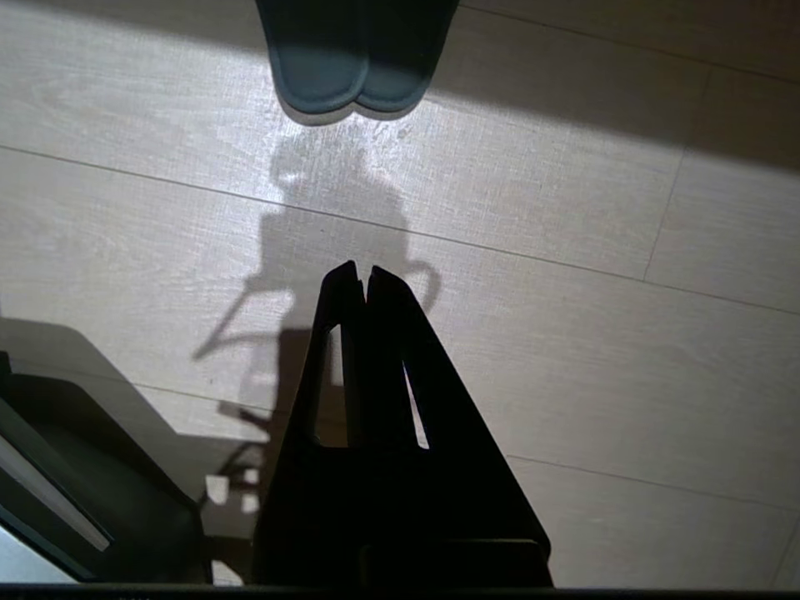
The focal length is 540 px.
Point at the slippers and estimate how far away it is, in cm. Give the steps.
Position in the image: (356, 53)
Edge pixels: (269, 62), (437, 62)
Span in the image = 437 - 269 = 168 px
Physical span ≈ 13.9 cm
Depth = focal length · physical span / span in the image = 540 · 13.9 / 168 = 44.7 cm
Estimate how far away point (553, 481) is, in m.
0.543
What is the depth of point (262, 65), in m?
0.463
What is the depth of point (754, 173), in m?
0.483
